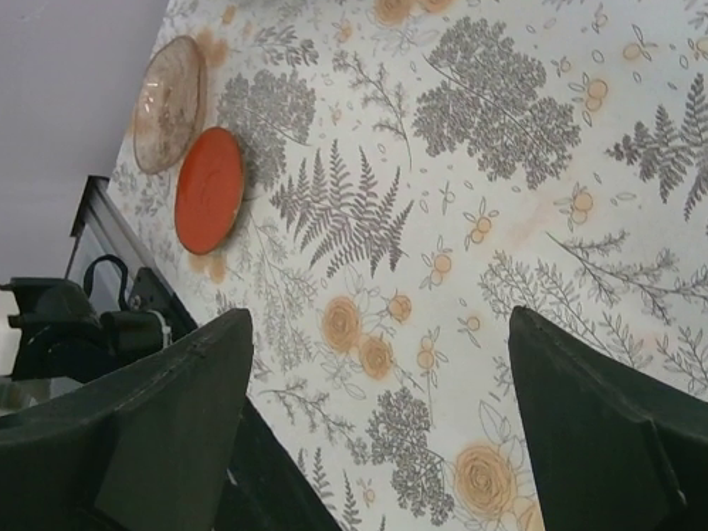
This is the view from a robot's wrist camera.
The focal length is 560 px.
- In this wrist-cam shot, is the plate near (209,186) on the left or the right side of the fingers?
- Left.
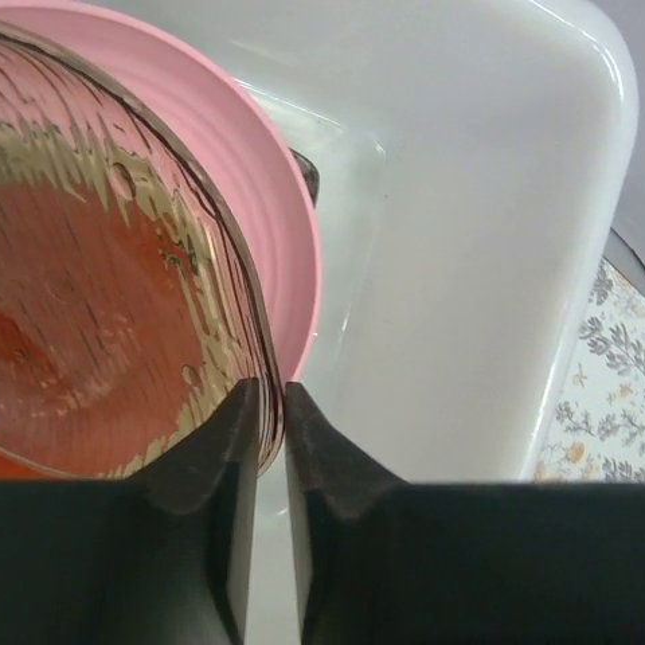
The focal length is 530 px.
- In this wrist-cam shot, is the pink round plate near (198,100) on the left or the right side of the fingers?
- Left.
